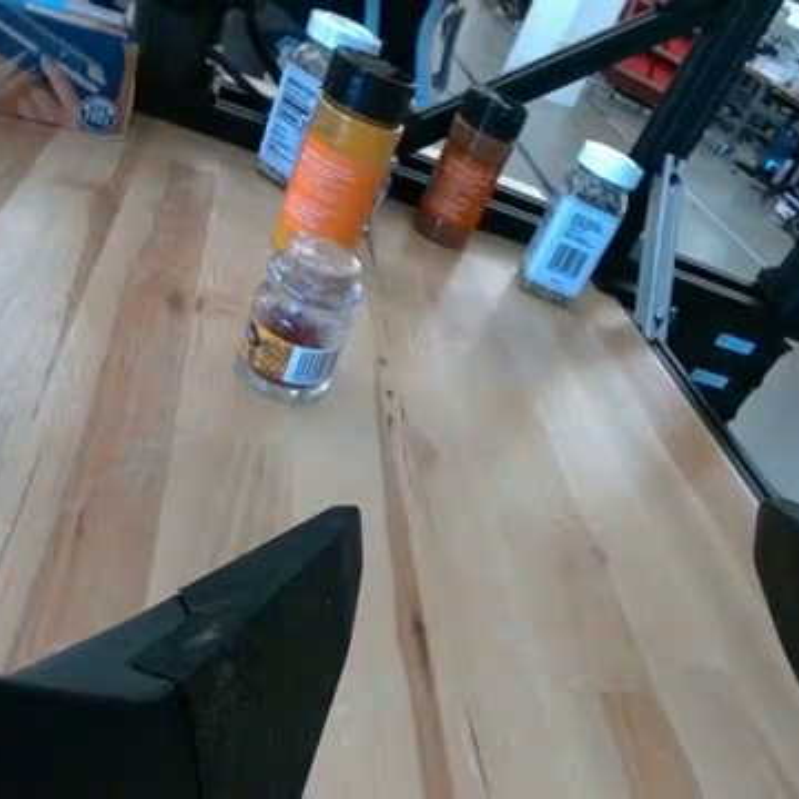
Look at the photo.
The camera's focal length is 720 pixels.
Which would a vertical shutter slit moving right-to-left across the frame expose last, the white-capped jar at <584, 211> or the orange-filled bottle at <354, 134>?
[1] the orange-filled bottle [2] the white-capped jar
[1]
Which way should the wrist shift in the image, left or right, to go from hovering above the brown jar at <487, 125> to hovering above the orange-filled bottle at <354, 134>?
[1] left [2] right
[1]
